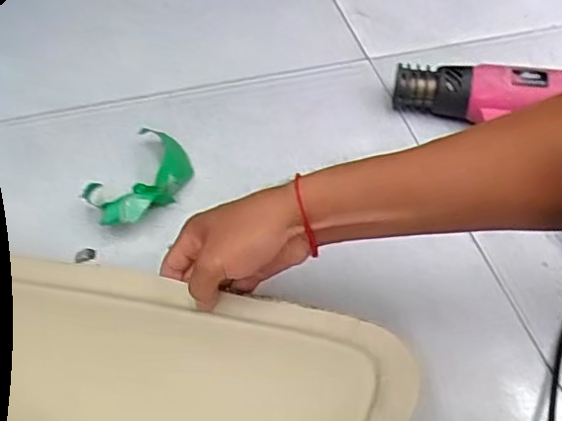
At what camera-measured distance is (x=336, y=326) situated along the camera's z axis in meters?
0.451

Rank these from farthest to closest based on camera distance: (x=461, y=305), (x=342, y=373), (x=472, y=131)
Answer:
(x=461, y=305) → (x=342, y=373) → (x=472, y=131)

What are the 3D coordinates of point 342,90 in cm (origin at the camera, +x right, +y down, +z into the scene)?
(8.0, -15.5, 74.2)

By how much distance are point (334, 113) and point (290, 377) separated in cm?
37.7

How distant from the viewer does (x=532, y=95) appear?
652 mm

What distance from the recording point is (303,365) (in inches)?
17.40

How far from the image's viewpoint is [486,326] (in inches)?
21.80

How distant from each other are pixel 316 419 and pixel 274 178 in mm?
309

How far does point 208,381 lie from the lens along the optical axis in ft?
1.452

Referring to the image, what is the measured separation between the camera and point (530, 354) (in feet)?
1.749

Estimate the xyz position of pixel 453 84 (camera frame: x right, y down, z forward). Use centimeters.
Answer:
(20.2, -14.8, 67.2)

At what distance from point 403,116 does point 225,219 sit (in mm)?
358

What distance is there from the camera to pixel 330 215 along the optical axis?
40.3 cm

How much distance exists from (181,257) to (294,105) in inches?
12.62

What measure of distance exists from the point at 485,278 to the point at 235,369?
281mm

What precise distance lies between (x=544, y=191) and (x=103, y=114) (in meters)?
0.507

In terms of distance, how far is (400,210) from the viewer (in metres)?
0.396

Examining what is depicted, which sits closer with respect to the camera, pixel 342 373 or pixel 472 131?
pixel 472 131

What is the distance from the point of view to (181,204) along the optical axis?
2.051 ft

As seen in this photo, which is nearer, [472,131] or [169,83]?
[472,131]

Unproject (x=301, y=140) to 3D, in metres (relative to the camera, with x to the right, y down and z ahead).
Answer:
(0.024, -0.084, 0.692)

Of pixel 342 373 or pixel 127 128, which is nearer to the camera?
pixel 342 373

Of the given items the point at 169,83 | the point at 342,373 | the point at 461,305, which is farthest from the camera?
the point at 169,83
